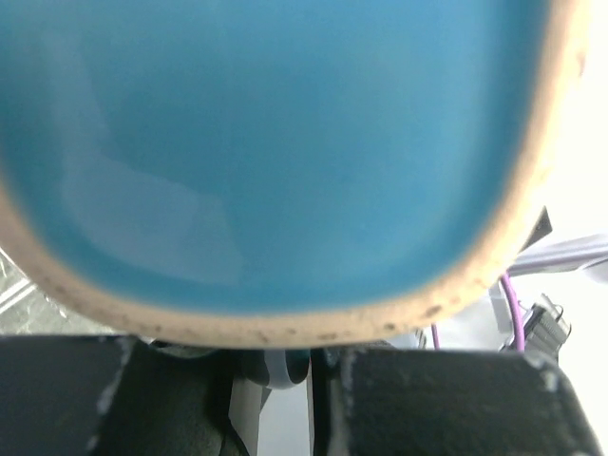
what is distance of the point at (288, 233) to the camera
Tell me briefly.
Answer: In camera coordinates, the point at (288, 233) has a depth of 6.4 centimeters.
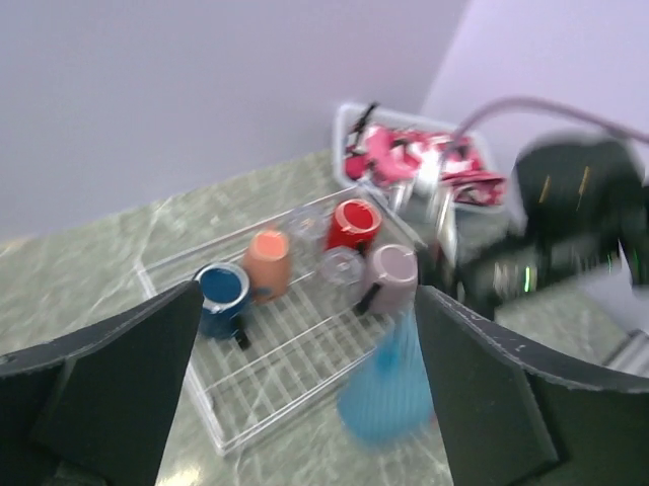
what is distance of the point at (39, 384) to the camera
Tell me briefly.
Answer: In camera coordinates, the point at (39, 384) has a depth of 6.5 centimeters.
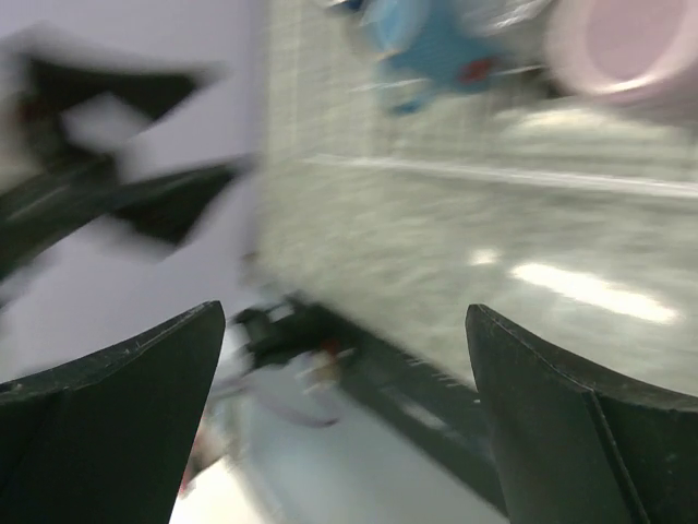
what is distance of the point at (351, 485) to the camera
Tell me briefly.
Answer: In camera coordinates, the point at (351, 485) has a depth of 69.6 centimeters.
